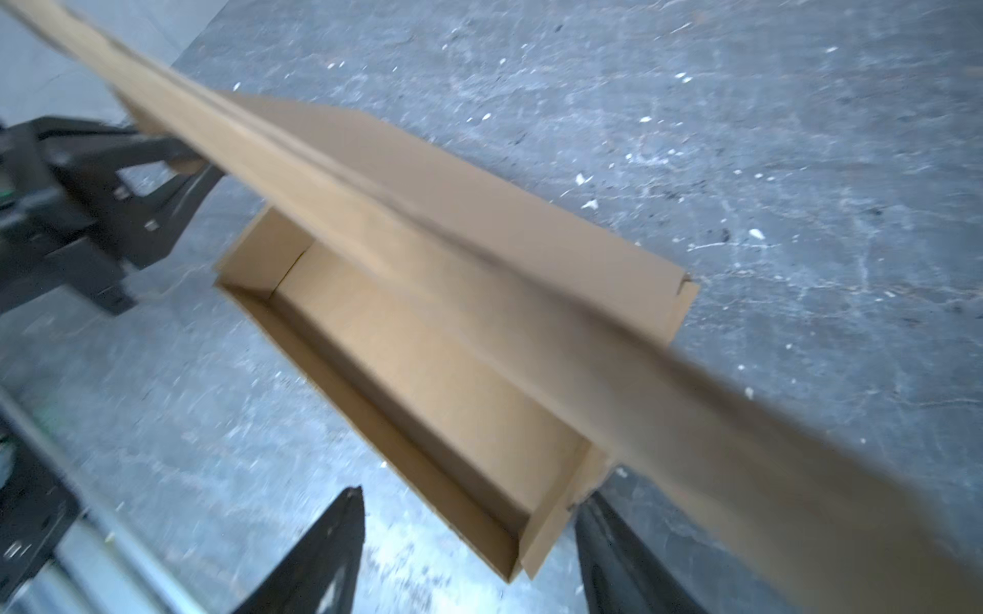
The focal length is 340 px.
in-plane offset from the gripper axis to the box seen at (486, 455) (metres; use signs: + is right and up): [0.007, -0.088]
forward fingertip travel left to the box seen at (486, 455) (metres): 0.094
